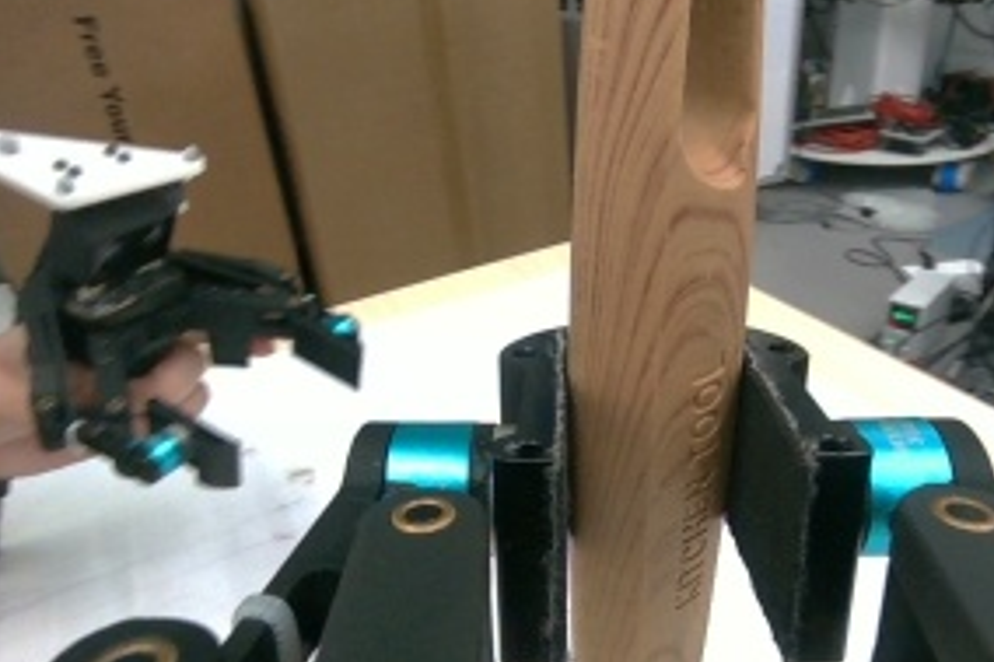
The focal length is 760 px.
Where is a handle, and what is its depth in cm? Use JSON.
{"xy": [656, 295], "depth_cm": 8.6}
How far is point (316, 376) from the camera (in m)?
0.587
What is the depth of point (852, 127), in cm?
285.5
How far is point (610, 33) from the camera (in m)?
0.079
